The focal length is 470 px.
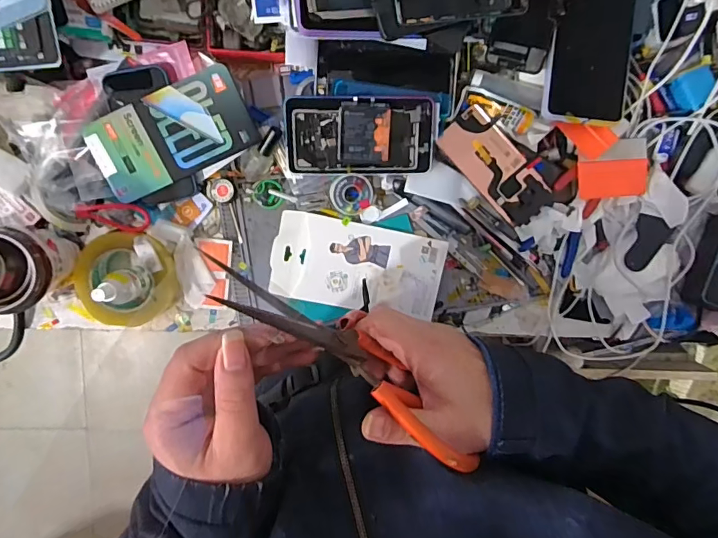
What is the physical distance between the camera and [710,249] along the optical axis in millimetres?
638

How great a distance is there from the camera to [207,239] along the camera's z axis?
0.62m

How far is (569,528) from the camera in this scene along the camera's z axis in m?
0.27

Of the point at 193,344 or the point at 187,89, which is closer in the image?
the point at 193,344

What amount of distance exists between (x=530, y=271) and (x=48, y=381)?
141.8 cm

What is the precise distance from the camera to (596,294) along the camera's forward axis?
67.1 cm

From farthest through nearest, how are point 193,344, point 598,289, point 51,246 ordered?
point 598,289 > point 51,246 > point 193,344

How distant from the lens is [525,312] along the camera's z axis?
2.251 feet

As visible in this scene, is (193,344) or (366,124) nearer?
(193,344)

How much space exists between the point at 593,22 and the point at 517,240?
0.29 m

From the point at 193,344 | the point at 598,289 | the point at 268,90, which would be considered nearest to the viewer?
the point at 193,344

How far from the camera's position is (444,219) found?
2.115 feet

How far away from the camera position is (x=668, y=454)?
0.33 meters

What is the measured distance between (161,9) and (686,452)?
67.9cm

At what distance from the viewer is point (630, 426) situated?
32.2cm

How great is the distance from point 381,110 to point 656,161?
390 mm

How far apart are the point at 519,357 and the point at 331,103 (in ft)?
1.27

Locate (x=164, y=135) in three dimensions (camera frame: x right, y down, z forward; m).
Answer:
(-0.236, -0.163, 0.567)

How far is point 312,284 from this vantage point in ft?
2.10

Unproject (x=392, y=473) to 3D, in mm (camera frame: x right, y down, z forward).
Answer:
(22, 135, 307)

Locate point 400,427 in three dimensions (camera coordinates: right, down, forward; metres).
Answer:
(0.025, 0.095, 0.279)

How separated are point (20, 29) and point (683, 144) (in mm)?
785

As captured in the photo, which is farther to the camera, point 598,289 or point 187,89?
point 598,289
